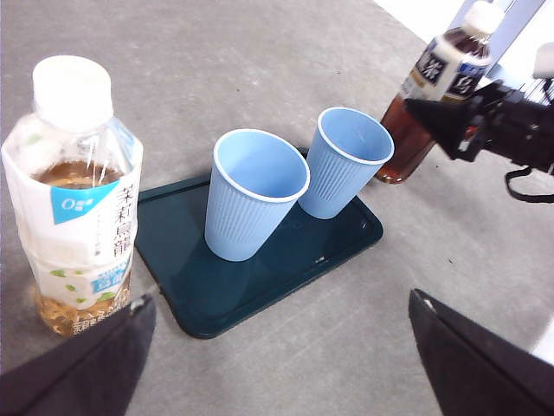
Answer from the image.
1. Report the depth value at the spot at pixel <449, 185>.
59.5 centimetres.
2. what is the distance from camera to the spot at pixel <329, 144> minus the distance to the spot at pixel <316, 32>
-39.9 centimetres.
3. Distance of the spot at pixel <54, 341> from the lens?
29.6 centimetres.
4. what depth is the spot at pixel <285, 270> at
39.7 centimetres.
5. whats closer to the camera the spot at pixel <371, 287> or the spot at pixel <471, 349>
The spot at pixel <471, 349>.
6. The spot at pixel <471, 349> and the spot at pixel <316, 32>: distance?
78.6 centimetres.
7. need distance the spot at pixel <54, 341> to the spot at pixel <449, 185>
53.4 centimetres.
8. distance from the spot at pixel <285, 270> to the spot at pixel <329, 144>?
13.3 centimetres.
